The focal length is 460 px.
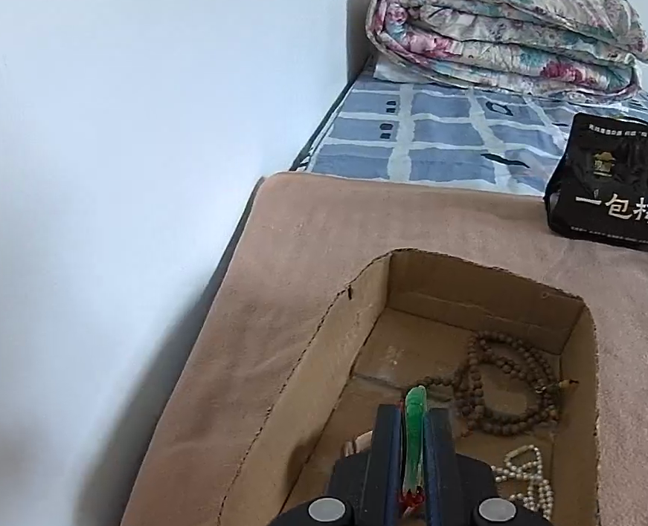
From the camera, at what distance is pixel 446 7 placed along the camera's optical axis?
94.1 centimetres

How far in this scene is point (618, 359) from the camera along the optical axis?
32.9cm

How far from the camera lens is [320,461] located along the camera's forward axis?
0.274 m

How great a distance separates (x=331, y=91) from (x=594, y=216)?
63.4 cm

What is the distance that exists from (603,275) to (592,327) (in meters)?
0.183

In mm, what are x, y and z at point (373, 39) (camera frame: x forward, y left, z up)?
(1004, -97, 536)

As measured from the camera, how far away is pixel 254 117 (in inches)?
20.73

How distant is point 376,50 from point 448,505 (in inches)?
48.99

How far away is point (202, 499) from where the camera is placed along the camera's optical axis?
0.841 feet

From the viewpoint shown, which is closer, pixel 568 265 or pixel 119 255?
pixel 119 255

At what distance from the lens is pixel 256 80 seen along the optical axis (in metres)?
0.510

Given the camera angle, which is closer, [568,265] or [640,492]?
[640,492]

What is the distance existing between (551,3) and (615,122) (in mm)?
695

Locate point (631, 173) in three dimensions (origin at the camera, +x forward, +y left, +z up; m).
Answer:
(0.420, -0.333, 0.109)

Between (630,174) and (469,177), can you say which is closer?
(630,174)

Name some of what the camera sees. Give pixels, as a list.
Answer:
- green jade pendant (412, 411)

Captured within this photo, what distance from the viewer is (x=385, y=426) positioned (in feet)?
0.333

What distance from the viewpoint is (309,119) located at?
78.6cm
